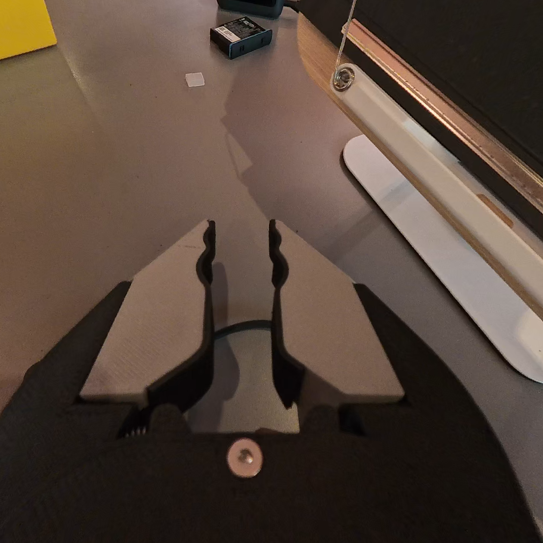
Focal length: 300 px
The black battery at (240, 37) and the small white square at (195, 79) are 8 centimeters apart.
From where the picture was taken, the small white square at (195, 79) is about 26 centimeters away.
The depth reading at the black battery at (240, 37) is 29 centimeters.
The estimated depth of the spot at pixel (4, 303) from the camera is 16 centimeters.
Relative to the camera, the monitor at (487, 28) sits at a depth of 13 centimeters.
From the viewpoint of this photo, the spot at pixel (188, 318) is 8 centimeters away.
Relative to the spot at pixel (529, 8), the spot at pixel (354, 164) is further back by 13 centimeters.
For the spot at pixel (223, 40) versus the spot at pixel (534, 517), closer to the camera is the spot at pixel (534, 517).
